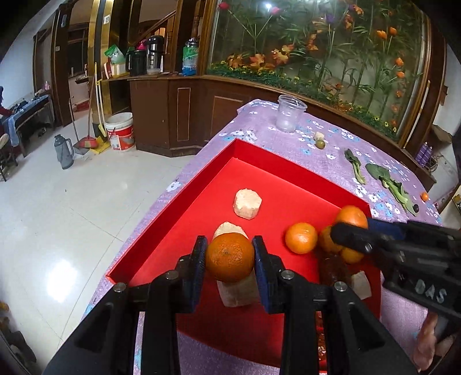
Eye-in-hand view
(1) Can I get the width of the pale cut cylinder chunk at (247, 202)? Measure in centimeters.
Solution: roughly 3 cm
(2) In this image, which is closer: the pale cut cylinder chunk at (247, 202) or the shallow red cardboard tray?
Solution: the pale cut cylinder chunk
